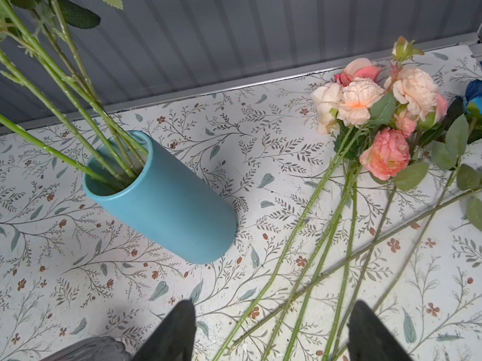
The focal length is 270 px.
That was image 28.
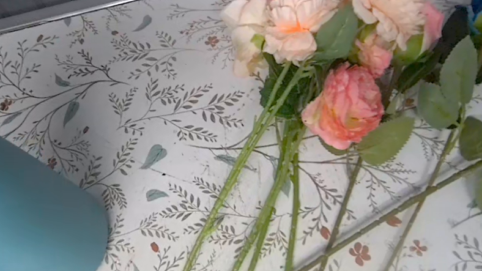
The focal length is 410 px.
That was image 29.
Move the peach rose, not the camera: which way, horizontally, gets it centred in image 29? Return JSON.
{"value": "left"}
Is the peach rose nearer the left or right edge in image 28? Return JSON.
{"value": "right"}
